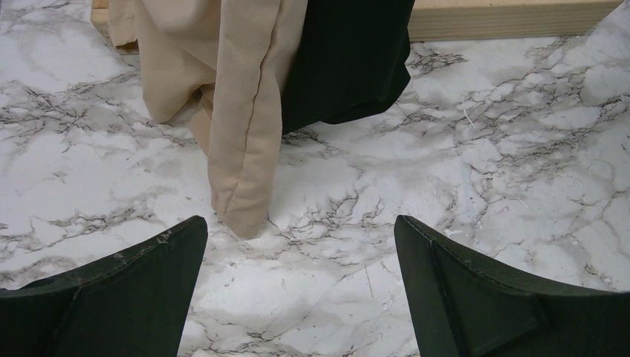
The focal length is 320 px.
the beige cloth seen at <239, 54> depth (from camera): 15.5 cm
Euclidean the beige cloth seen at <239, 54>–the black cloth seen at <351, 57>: 10.6 cm
